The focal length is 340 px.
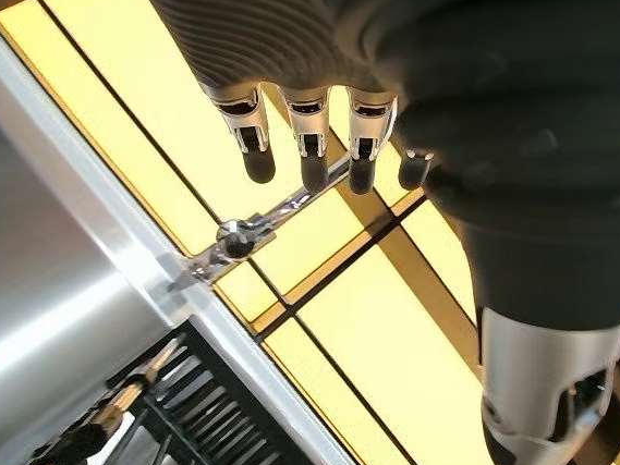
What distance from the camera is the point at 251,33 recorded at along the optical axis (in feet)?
0.239

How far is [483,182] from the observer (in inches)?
2.23

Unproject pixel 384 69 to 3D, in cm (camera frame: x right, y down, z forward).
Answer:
(1.3, -2.8, 6.0)

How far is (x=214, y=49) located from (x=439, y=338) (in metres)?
0.900

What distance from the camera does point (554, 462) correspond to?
0.073 metres

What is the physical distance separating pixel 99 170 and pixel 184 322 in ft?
0.707

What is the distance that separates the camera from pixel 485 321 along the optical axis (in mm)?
71

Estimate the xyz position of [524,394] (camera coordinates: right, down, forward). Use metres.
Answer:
(0.047, 0.035, 0.070)

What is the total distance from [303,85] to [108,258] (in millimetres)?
391

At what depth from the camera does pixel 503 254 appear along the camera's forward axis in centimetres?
6.0

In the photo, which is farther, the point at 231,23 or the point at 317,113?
the point at 317,113

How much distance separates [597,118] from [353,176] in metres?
0.158

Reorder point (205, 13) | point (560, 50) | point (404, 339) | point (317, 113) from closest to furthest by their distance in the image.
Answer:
point (560, 50), point (205, 13), point (317, 113), point (404, 339)

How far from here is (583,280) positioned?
55mm

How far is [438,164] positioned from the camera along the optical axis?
0.065 meters

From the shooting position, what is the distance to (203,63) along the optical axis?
91mm

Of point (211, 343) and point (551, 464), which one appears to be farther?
point (211, 343)

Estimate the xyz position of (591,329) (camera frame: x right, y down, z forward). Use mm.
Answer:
(51, 18, 58)

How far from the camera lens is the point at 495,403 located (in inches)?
3.04

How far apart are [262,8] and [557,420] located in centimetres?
10.3

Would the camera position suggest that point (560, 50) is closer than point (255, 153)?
Yes

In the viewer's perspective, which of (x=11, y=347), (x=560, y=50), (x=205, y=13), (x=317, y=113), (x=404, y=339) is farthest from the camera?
(x=404, y=339)
